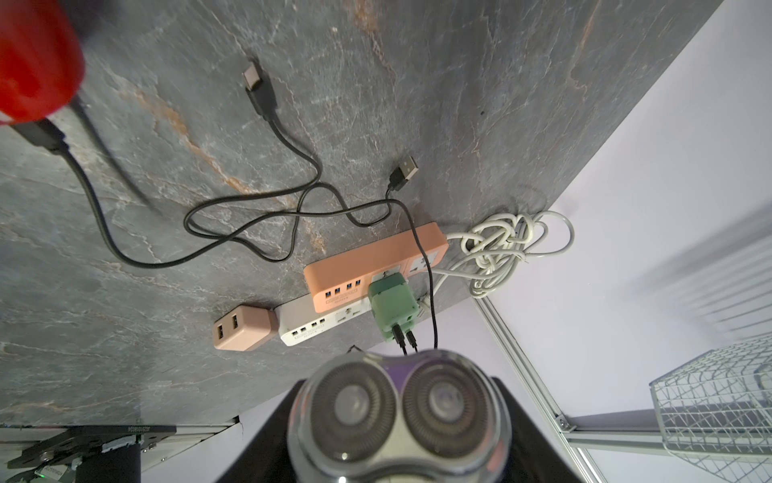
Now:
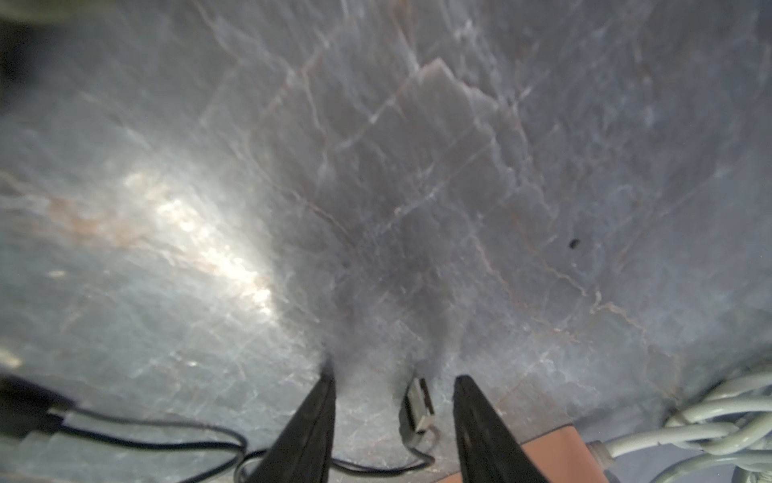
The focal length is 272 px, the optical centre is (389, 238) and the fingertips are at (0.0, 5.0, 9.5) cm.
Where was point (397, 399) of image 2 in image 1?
[391, 171]
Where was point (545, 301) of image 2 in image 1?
[462, 138]
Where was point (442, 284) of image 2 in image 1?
[440, 111]
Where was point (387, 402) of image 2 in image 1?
[387, 172]
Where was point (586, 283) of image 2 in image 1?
[477, 135]
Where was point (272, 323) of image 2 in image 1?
[382, 99]
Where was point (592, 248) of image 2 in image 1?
[485, 118]
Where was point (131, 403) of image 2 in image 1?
[297, 120]
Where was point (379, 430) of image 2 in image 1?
[373, 191]
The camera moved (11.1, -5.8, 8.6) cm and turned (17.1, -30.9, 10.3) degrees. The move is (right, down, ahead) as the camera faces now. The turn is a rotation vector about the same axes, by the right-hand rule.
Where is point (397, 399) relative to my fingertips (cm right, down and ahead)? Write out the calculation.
Same point in image 1: (391, 171)
Lens distortion: small, but non-square pixels can throw off triangulation
Estimated depth ≈ 11.0 cm
Right of the camera ≈ 0.3 cm
Down from the camera ≈ 6.1 cm
From the fingertips = (right, down, depth) − fingertips = (0.3, 6.1, 11.0) − (0.0, 5.0, 9.5) = (0.3, 1.1, 1.5) cm
Would the fingertips close on that exact spot? maybe
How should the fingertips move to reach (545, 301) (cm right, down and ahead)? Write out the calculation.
Same point in image 1: (462, 138)
Lens distortion: small, but non-square pixels can throw off triangulation
Estimated depth ≈ 9.8 cm
Right of the camera ≈ 5.6 cm
Down from the camera ≈ 2.1 cm
From the fingertips = (right, down, depth) − fingertips = (5.6, 2.1, 9.8) − (0.0, 5.0, 9.5) = (5.6, -2.9, 0.3) cm
Would the fingertips close on that exact spot? no
